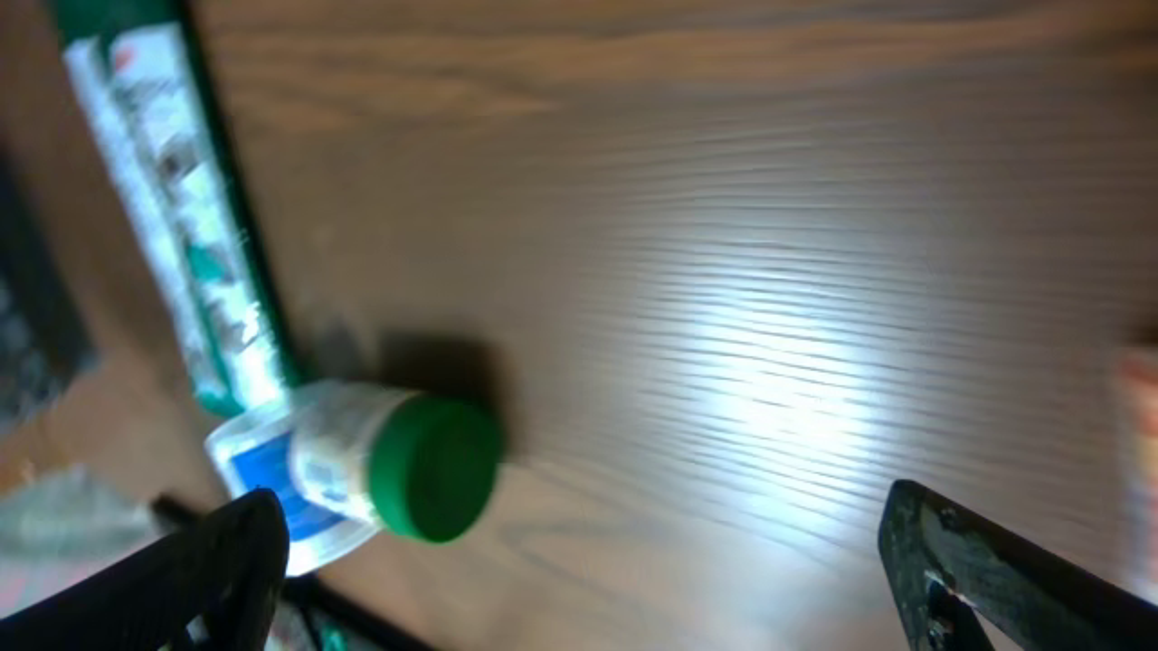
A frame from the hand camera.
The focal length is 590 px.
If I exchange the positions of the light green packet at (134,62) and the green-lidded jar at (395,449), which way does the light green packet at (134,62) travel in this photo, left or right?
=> Right.
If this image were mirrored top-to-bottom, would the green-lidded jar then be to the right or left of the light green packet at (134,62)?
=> Right.
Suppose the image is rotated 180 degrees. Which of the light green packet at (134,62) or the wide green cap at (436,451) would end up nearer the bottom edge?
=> The light green packet.
